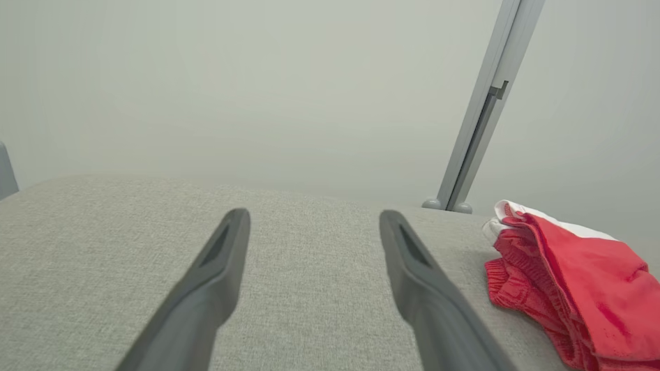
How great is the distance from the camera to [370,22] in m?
0.608

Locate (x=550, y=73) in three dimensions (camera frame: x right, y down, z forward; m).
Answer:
(0.408, -0.207, 0.636)

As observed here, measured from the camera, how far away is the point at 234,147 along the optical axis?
2.359 feet

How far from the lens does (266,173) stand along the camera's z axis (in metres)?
0.743

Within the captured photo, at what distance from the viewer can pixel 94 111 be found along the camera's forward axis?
2.273ft

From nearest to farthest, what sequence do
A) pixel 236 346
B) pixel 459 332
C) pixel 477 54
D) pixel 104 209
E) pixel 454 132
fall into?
pixel 459 332 → pixel 236 346 → pixel 104 209 → pixel 477 54 → pixel 454 132

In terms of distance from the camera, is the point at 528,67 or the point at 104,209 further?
the point at 528,67

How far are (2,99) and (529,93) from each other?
106.8 cm

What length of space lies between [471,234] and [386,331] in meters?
0.199

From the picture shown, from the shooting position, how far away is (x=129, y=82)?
2.182 feet

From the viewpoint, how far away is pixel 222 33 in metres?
0.622

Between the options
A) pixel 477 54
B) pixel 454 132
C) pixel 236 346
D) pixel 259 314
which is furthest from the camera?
pixel 454 132

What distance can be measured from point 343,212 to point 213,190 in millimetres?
163

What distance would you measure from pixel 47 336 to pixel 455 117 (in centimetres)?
67.5

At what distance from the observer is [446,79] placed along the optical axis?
646 mm

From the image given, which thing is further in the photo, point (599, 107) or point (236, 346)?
point (599, 107)

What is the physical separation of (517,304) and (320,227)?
191 mm

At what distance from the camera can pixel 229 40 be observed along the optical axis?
0.627 m

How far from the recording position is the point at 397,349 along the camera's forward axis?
23.0 cm

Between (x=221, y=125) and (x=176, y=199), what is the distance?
347mm

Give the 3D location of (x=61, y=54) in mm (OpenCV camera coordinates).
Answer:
(-520, -255, 643)

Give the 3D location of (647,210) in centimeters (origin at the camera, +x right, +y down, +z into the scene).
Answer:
(71.4, 5.5, 75.2)

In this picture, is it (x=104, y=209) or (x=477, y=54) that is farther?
(x=477, y=54)
